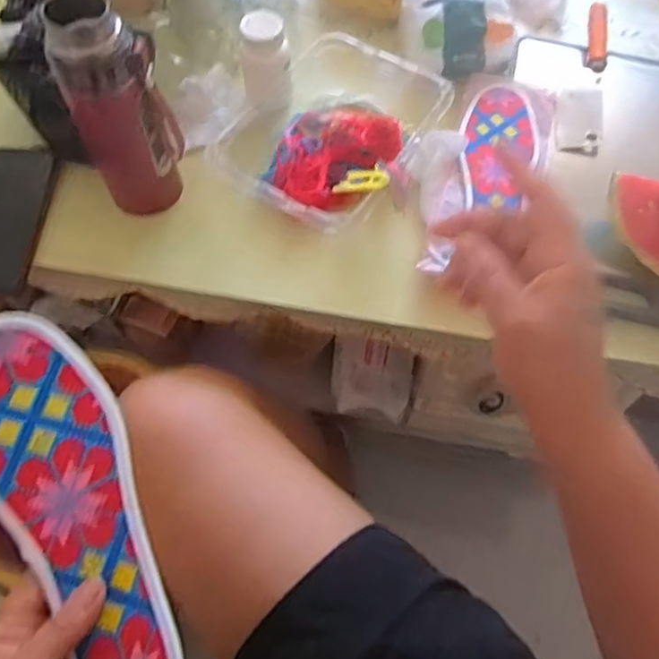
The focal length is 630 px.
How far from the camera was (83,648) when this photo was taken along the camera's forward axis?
39.8cm

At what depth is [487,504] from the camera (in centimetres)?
76.4

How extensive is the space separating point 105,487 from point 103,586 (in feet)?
0.17

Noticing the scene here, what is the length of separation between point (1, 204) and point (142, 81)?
346 mm

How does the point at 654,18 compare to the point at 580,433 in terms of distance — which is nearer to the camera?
the point at 580,433

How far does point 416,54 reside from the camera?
2.162 feet

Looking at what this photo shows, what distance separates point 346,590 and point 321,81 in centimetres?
50.0

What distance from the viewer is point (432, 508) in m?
0.79

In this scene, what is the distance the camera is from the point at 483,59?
669 mm

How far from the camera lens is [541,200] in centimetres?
31.9

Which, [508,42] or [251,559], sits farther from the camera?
[508,42]

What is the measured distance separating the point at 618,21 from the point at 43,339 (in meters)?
0.77

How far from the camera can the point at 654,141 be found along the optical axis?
2.082ft

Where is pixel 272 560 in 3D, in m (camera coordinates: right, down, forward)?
(-0.041, 0.176, 0.535)

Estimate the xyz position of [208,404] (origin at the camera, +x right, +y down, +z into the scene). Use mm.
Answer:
(-96, 57, 544)

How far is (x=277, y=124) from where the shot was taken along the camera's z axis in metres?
0.68

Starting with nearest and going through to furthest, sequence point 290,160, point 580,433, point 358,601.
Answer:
point 580,433 → point 358,601 → point 290,160

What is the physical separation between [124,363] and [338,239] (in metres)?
0.37

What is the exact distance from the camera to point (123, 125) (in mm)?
523

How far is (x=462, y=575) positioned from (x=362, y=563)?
27.8 cm

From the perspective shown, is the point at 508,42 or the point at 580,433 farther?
the point at 508,42

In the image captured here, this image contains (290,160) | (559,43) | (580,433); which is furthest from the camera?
(559,43)

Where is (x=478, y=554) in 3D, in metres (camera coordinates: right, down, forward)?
(0.178, 0.255, 0.771)
